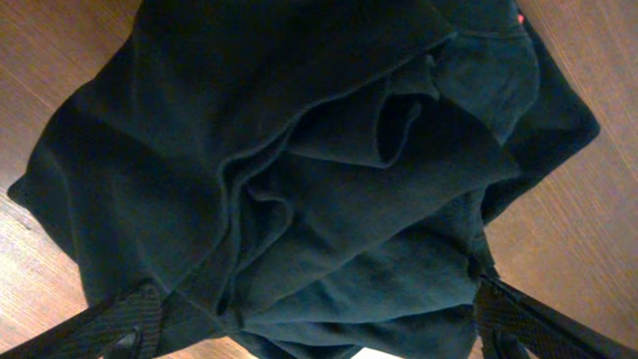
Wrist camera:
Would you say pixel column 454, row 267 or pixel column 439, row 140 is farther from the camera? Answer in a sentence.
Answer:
Between pixel column 454, row 267 and pixel column 439, row 140, the more distant from the lens is pixel column 454, row 267.
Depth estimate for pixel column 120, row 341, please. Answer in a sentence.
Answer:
The depth of pixel column 120, row 341 is 7.8cm.
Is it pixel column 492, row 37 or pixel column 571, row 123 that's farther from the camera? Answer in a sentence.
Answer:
When pixel column 492, row 37 and pixel column 571, row 123 are compared by camera distance, the farther is pixel column 571, row 123.
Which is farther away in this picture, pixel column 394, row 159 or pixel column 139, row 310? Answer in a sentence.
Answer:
Comparing how far pixel column 394, row 159 and pixel column 139, row 310 are from the camera, the farther is pixel column 394, row 159.
